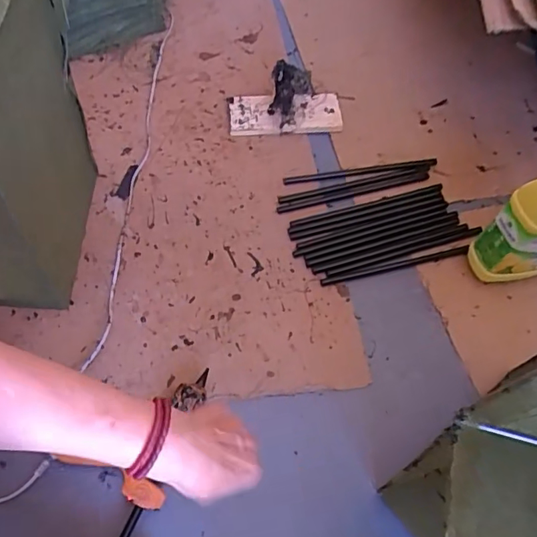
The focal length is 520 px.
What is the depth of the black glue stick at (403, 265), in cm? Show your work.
Endpoints: (320, 283), (468, 249)
Physical span ≈ 23.7 cm
Span in the image = √((468 - 320)² + (283 - 249)²) = 152 px
Distance = focal length · physical span / span in the image = 520 · 23.7 / 152 = 81.1 cm
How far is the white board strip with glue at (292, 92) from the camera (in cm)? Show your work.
Endpoints: (227, 101), (337, 96)
Physical span ≈ 19.6 cm
Span in the image = √((337 - 227)² + (101 - 96)²) = 110 px
Distance = focal length · physical span / span in the image = 520 · 19.6 / 110 = 92.7 cm
